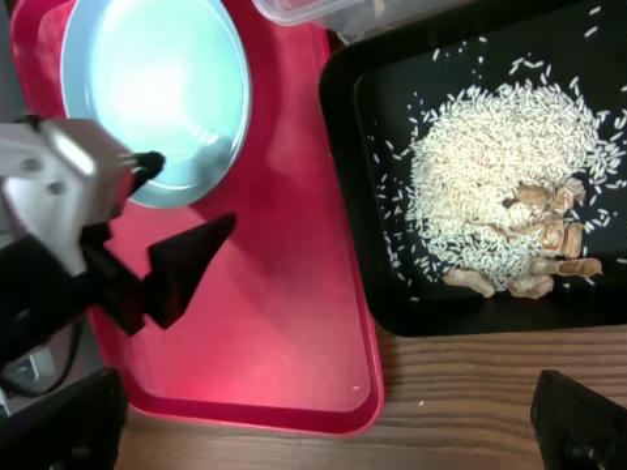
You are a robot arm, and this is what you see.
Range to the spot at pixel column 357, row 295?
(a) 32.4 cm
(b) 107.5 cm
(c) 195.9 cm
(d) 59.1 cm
a

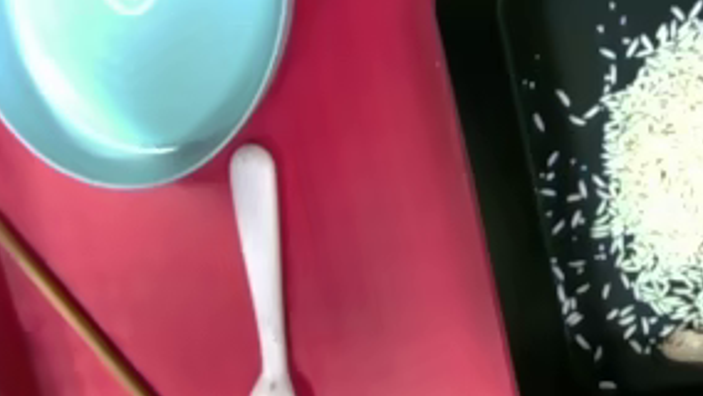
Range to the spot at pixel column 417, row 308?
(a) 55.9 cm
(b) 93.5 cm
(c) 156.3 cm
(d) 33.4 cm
d

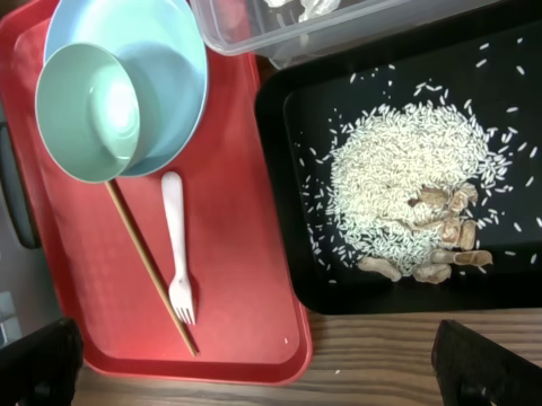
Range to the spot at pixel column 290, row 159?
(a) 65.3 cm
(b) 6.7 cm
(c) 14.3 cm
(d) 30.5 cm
d

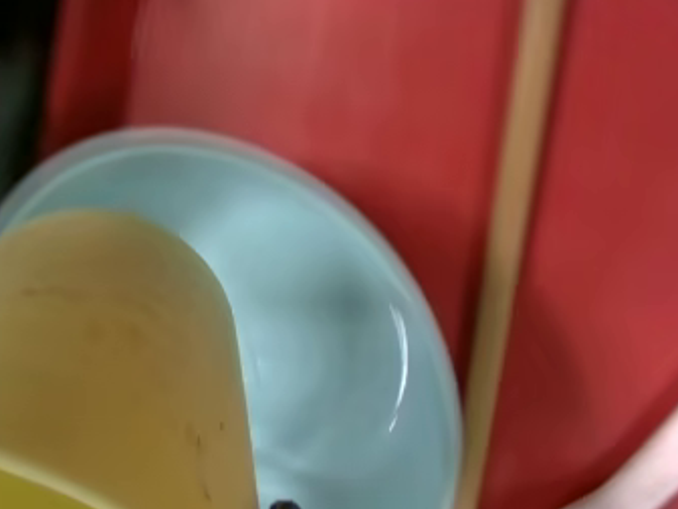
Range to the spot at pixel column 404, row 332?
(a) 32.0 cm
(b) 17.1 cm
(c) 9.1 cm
b

